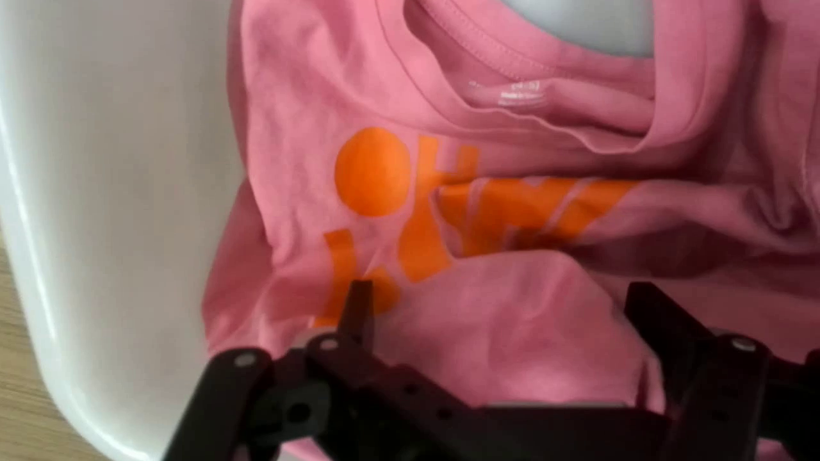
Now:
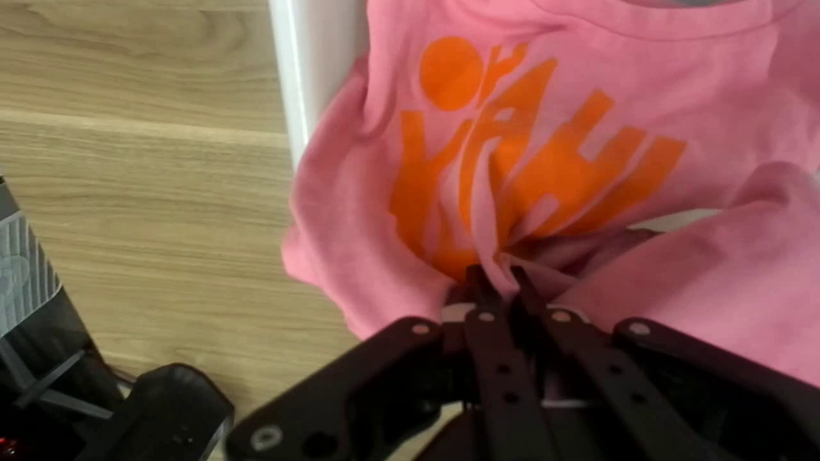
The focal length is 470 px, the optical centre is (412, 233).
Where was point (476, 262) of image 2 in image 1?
moved
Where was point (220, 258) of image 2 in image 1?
[36, 392]
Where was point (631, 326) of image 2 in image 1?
on the gripper
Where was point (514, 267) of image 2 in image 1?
on the gripper
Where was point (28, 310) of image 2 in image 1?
out of view
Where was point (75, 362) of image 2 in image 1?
out of view
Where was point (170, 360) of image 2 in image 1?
out of view
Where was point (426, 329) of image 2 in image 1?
on the gripper
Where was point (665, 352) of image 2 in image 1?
on the gripper
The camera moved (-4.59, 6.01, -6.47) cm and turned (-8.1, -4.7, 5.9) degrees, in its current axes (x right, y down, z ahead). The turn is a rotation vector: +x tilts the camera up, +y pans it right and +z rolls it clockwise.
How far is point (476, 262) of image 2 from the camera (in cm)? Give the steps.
Same point in image 1: it moved, so can't triangulate
Depth by eye ≈ 17.0 cm
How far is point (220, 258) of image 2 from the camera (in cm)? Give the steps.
Same point in image 1: (36, 392)
Lens distortion: small
With the camera's turn undone = (36, 392) rotated by (8.1, 4.7, -5.9) degrees = (122, 346)
Parallax in x = 122 − 220 = -98 px
Pixels from centre = 122 − 412 = -290 px
Depth = (focal length × move right − pixels from centre × move ahead) ÷ parallax = (470 × (-4.59) − (-290) × (-6.47)) ÷ (-98) = (-2157.3 − 1876.3) ÷ (-98) = -4033.6 ÷ (-98) = 41.2 cm
